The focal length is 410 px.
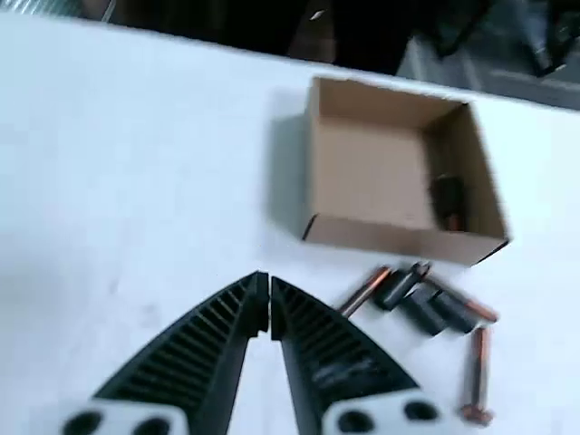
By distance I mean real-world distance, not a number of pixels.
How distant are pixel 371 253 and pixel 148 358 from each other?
0.917 feet

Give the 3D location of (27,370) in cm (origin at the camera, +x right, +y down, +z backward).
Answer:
(-17.0, 9.9, -26.4)

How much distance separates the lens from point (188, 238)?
33.1cm

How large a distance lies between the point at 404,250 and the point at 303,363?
0.275 meters

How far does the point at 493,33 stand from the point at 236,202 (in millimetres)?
1835

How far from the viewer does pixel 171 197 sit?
0.350 metres

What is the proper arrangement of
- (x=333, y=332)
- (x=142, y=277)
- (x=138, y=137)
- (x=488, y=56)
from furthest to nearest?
(x=488, y=56) > (x=138, y=137) > (x=142, y=277) > (x=333, y=332)

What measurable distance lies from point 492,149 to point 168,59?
366mm

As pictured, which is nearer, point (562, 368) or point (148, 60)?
point (562, 368)

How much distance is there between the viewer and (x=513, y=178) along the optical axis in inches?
16.73

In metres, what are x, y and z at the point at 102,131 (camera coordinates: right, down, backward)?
(-0.173, -0.078, -0.378)

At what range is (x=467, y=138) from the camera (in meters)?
0.402

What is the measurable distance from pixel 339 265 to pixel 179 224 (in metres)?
0.136

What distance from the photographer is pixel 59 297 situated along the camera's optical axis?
0.291m

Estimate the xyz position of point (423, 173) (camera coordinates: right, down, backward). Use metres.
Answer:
(0.133, -0.043, -0.408)

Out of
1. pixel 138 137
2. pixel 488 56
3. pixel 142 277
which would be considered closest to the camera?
pixel 142 277

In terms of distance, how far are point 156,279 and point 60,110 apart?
203 mm

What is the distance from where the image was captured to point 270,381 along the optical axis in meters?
0.282

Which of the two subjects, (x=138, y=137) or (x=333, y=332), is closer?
(x=333, y=332)

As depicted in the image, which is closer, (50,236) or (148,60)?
(50,236)

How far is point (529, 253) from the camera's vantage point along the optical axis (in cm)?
37.5

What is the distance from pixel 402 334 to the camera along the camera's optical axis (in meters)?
0.315

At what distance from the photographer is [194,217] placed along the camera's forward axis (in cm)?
34.3
